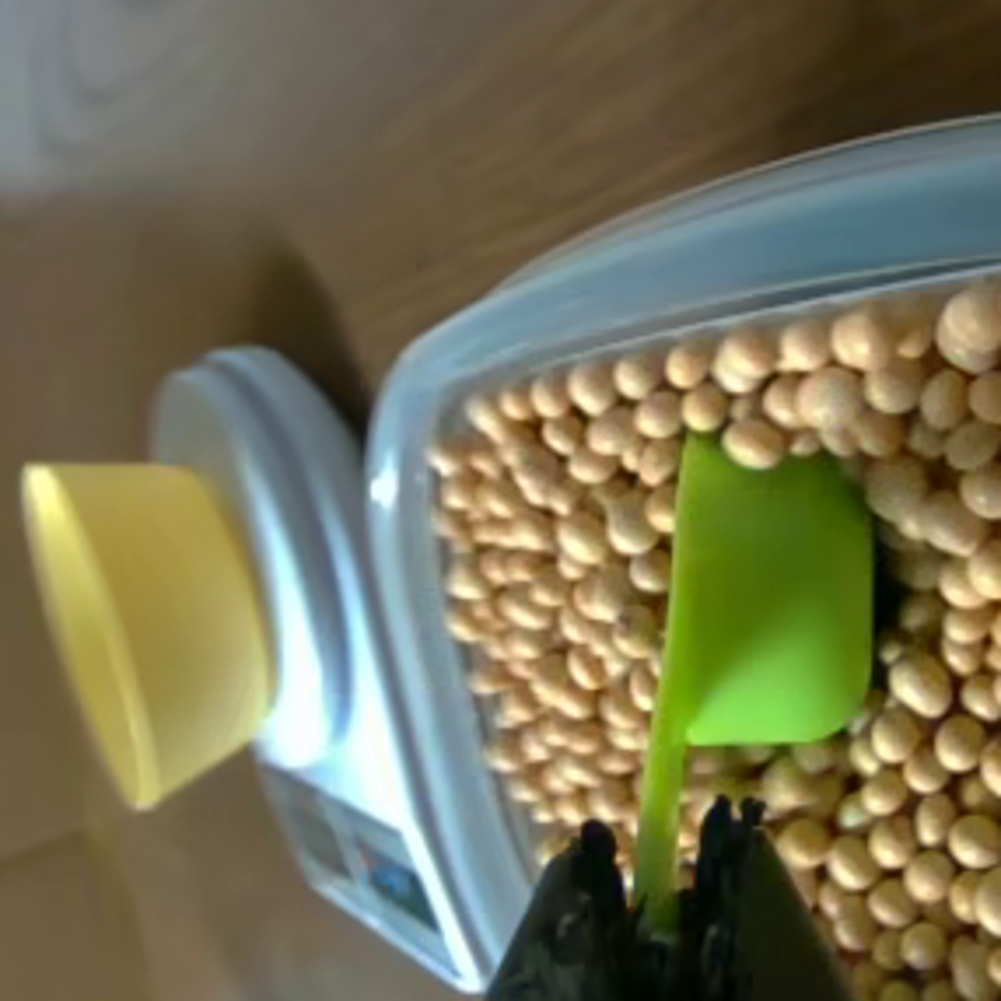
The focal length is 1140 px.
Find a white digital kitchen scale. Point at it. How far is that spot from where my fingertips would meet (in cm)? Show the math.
Where the fingertips would meet: at (627, 946), depth ~ 9.5 cm
White digital kitchen scale: at (386, 831), depth ~ 37.2 cm
Ahead = object depth - fingertip depth = 37.2 - 9.5 = 27.7 cm
Right of the fingertips ~ -7.9 cm
Down from the fingertips ~ 6.4 cm
Distance = sqrt(ahead**2 + right**2 + down**2) = sqrt(27.7**2 + (-7.9)**2 + 6.4**2) = 29.5 cm
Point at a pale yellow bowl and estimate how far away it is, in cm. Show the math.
Location: (145, 582)
Edge pixels: (107, 467), (208, 769)
Span in the image = sqrt((208 - 107)**2 + (769 - 467)**2) = 318 px
True span ~ 10.0 cm
Depth = focal length * true span / span in the image = 1140 * 10.0 / 318 = 35.8 cm
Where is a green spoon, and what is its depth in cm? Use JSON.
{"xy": [768, 635], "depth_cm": 12.6}
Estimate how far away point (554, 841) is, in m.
0.18
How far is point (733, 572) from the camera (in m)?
0.13
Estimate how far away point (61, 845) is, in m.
1.07
